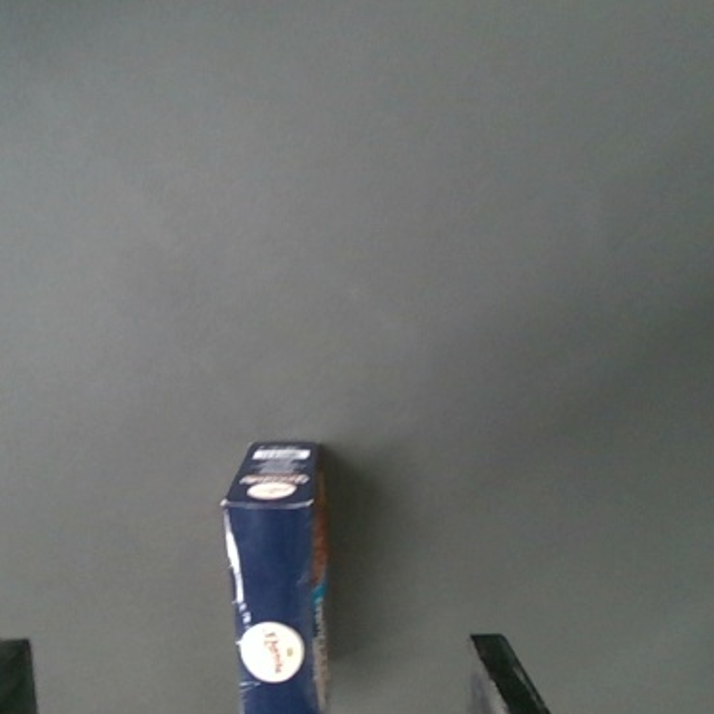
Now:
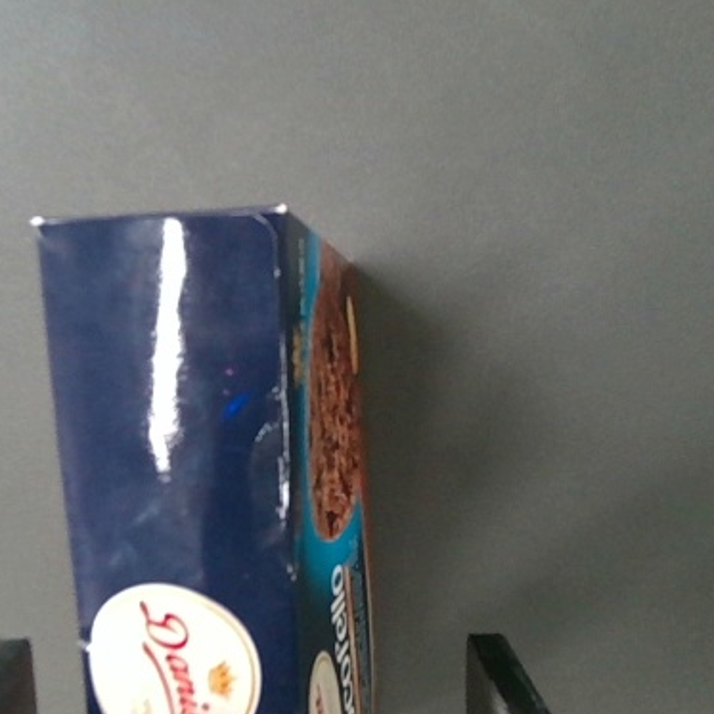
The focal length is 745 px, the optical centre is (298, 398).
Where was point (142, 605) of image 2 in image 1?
[263, 630]
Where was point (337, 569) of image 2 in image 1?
[318, 600]
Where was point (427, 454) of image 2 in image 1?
[361, 535]
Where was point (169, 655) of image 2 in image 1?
[272, 645]
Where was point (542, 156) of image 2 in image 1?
[415, 391]
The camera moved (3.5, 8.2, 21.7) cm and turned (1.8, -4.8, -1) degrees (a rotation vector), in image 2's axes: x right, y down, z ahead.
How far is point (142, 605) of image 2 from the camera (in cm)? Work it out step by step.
In image 1: (263, 630)
Lens distortion: small
With the camera's turn undone = (263, 630) rotated by (-1.8, 4.8, 1) degrees = (321, 656)
Shift in x = 321 - 142 = 179 px
Pixels from centre = 321 - 298 = 23 px
Depth = (focal length · move right - pixels from centre · move ahead) / shift = (745 · 3.5 - 23 · 21.7) / 179 = (2607.5 - 499.1) / 179 = 2108.4 / 179 = 11.8 cm
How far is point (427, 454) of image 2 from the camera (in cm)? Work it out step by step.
In image 1: (361, 535)
Lens distortion: small
With the camera's turn undone = (361, 535) rotated by (-1.8, 4.8, 1) degrees = (422, 563)
Shift in y = 563 - 454 = 109 px
Pixels from centre = 563 - 398 = 165 px
Depth = (focal length · move down - pixels from centre · move ahead) / shift = (745 · 8.2 - 165 · 21.7) / 109 = (6109 - 3580.5) / 109 = 2528.5 / 109 = 23.2 cm
